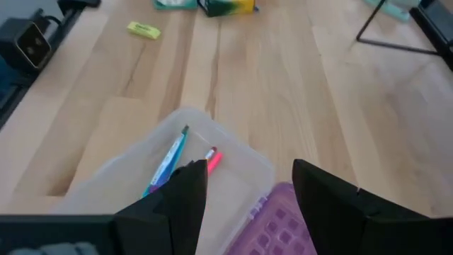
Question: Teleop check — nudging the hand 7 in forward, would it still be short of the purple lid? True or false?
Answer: false

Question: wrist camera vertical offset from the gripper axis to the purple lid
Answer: 4.9 in down

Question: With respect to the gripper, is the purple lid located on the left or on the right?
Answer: right

